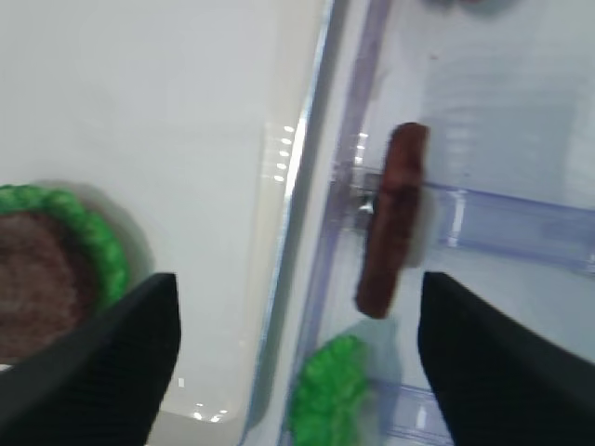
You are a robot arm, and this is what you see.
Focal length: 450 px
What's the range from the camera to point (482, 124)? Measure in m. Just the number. 0.252
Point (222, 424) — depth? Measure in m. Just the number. 0.306
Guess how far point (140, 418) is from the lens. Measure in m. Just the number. 0.097
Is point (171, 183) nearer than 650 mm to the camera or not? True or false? true
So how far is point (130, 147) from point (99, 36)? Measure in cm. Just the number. 6.8
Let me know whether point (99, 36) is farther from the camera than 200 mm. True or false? true
